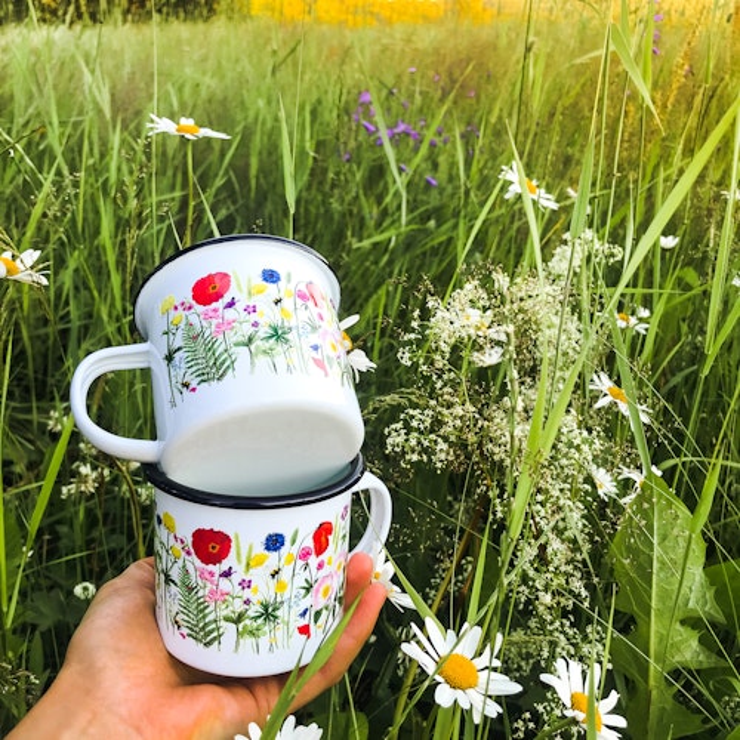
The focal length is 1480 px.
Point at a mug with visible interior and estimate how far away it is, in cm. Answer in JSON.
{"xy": [237, 369], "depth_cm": 64.0}
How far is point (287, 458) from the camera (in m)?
0.67
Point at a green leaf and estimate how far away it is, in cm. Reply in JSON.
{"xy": [662, 610], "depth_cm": 72.2}
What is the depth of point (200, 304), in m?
0.66
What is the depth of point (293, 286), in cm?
66.7
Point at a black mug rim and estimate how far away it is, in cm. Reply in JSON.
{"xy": [252, 502], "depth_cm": 64.4}
